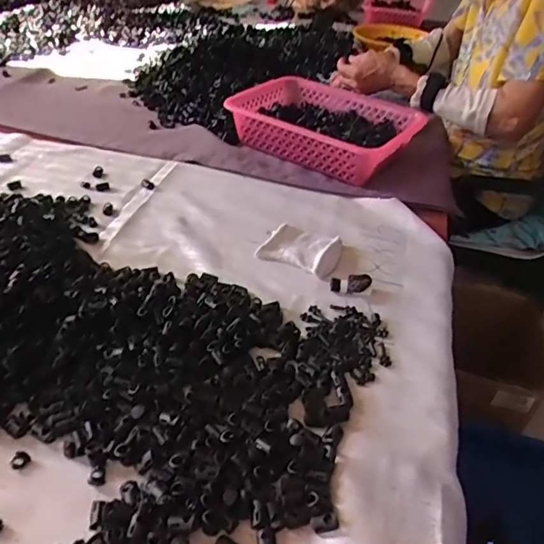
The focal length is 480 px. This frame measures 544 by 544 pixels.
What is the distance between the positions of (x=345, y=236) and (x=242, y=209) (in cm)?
15.1

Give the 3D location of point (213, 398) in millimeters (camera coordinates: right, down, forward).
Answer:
(-53, 113, 427)

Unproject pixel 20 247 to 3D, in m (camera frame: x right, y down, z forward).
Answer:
(-0.270, -0.026, 0.512)

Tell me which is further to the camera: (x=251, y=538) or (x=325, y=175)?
(x=325, y=175)

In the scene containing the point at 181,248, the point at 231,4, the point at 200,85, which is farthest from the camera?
the point at 231,4

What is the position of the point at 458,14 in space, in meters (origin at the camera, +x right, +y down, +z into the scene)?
(0.316, -0.434, 0.808)

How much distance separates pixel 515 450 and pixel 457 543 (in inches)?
13.58

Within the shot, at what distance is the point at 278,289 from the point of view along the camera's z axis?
0.552 m

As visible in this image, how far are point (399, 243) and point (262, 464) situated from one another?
33.5cm

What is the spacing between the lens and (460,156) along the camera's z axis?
2.458 feet

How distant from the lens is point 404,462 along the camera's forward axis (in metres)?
0.395

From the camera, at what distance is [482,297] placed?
79.1cm

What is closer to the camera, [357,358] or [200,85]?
[357,358]

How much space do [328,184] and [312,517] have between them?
1.551 ft

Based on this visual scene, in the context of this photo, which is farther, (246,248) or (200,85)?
(200,85)

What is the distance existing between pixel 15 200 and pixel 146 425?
341 millimetres

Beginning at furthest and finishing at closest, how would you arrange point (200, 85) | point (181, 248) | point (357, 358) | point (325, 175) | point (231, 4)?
1. point (231, 4)
2. point (200, 85)
3. point (325, 175)
4. point (181, 248)
5. point (357, 358)

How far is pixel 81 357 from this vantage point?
0.446 metres

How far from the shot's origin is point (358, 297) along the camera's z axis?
1.769ft

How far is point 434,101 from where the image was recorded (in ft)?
2.319

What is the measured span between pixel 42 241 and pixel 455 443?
47.2cm

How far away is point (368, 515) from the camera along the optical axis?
14.33 inches

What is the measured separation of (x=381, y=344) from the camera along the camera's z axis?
1.609ft
